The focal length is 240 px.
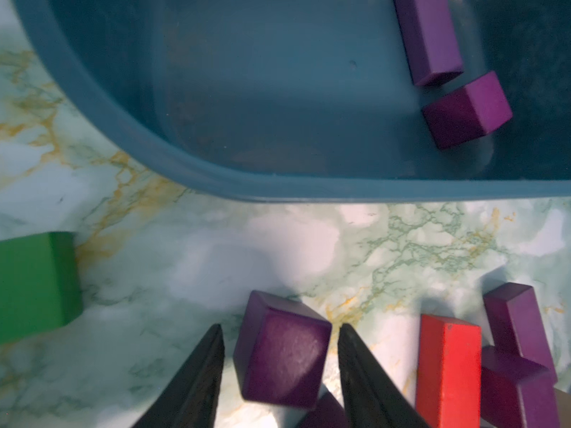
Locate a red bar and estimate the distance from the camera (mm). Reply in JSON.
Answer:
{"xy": [449, 370], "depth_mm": 137}

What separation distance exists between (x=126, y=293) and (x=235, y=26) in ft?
0.426

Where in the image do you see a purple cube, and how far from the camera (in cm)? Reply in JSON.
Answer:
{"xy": [282, 356], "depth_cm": 9.0}

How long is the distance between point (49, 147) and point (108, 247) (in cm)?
4.4

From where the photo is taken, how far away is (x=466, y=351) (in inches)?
5.59

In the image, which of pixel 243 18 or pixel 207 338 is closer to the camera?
pixel 207 338

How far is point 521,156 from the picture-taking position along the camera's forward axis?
0.157 metres

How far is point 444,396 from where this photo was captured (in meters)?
0.134

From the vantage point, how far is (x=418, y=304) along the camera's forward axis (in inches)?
5.97

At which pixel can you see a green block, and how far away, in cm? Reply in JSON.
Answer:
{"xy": [7, 293], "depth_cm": 7.4}

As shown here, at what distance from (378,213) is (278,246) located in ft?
0.213

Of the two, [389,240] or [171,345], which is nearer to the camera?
[171,345]

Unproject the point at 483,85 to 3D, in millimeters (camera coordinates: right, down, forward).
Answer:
(113, -69, 137)

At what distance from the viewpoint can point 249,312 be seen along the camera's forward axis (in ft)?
0.346

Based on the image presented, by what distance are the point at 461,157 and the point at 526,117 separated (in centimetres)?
4.4

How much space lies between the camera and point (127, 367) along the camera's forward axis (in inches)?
3.87

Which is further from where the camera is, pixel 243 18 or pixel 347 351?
pixel 243 18

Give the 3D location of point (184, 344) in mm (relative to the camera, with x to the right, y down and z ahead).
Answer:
(-44, 53, 106)

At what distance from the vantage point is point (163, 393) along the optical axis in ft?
0.209

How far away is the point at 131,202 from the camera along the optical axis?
0.101 metres
